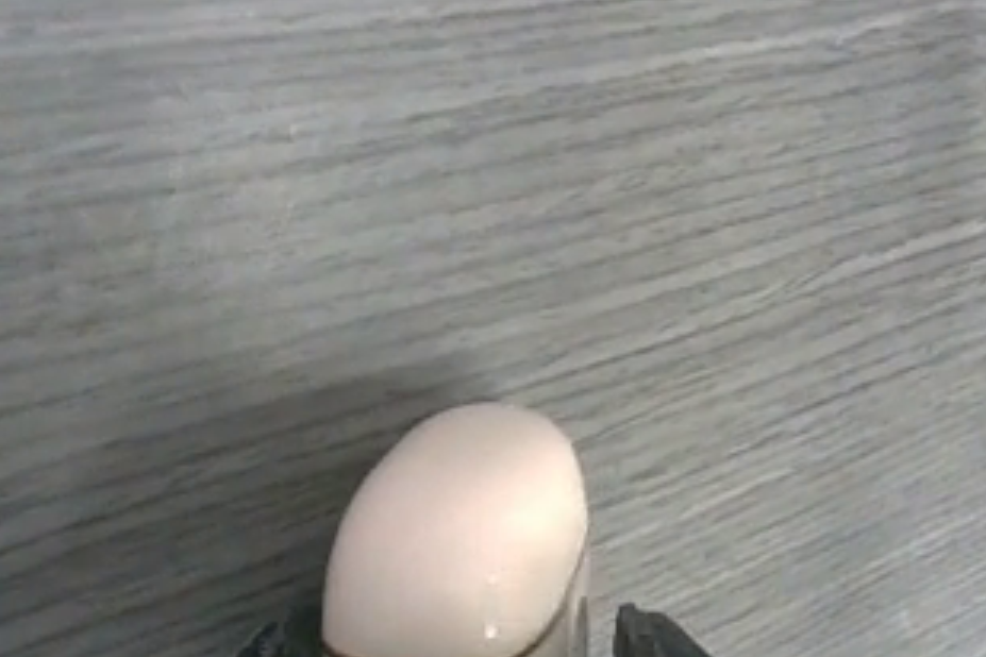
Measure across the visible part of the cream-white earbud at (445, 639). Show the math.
Real span ≈ 2.9 cm
Edge pixels: (323, 639), (585, 639)
Apparent span = 585 - 323 = 262 px
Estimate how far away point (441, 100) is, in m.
0.148
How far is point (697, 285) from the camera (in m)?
0.178
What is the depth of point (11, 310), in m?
0.126
